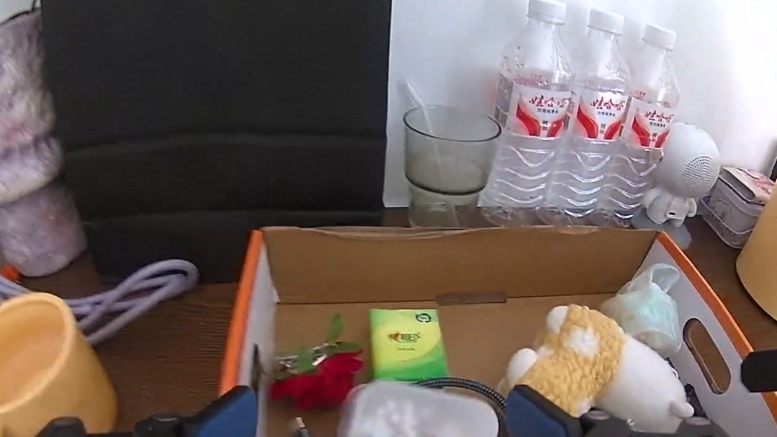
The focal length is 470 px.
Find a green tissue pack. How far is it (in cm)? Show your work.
Pixel: (405, 344)
Opposite edges: (369, 345), (443, 344)
Size in the image = sqrt((443 - 369)**2 + (345 - 344)**2) = 74 px
Physical size ~ 4.9 cm
Distance from the camera = focal length * physical size / size in the image = 470 * 4.9 / 74 = 31.1 cm
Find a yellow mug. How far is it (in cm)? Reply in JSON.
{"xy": [26, 366], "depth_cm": 24.3}
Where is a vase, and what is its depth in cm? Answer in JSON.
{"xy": [8, 155], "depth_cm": 27.8}
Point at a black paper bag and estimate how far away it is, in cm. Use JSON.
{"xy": [219, 68], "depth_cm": 27.2}
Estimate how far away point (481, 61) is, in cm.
39.1
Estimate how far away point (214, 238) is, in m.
0.353
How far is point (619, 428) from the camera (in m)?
0.089
